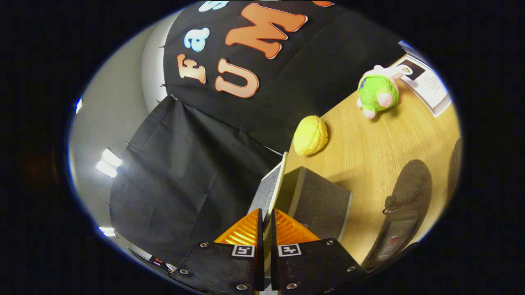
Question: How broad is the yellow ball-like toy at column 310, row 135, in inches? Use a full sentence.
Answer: The real width of the yellow ball-like toy at column 310, row 135 is roughly 5.3 inches.

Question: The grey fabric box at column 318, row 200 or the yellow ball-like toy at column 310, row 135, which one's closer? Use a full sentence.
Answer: Comparing the yellow ball-like toy at column 310, row 135 with the grey fabric box at column 318, row 200, the nearer to the camera is the grey fabric box.

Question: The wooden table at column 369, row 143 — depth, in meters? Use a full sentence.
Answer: The camera sees the wooden table at column 369, row 143 at a depth of 0.292 meters.

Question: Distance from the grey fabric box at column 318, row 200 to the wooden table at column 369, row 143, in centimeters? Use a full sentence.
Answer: Going straight from the wooden table at column 369, row 143 to the grey fabric box at column 318, row 200 covers 25.1 centimeters.

